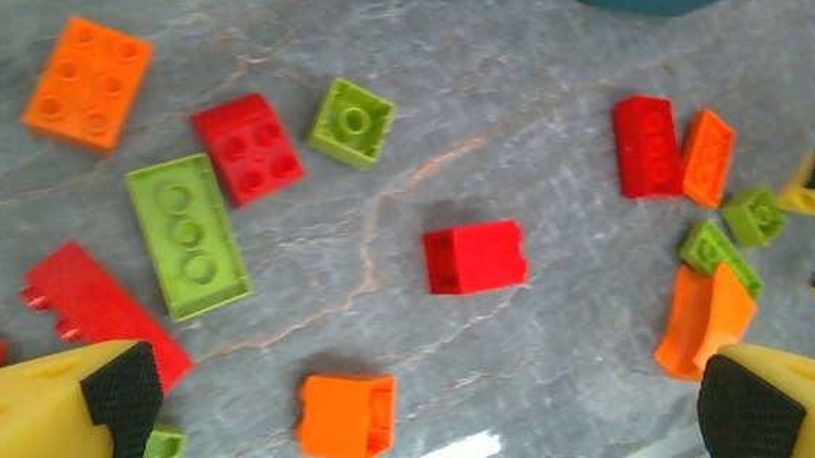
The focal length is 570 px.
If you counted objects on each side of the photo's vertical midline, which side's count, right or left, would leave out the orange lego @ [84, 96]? Right.
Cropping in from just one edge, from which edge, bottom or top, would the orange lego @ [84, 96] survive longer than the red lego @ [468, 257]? Bottom.
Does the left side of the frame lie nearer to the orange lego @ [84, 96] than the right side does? Yes.
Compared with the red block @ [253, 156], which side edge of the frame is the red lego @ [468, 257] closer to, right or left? Right.
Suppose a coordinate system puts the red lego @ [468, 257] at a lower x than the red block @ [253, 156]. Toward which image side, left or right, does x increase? Left.
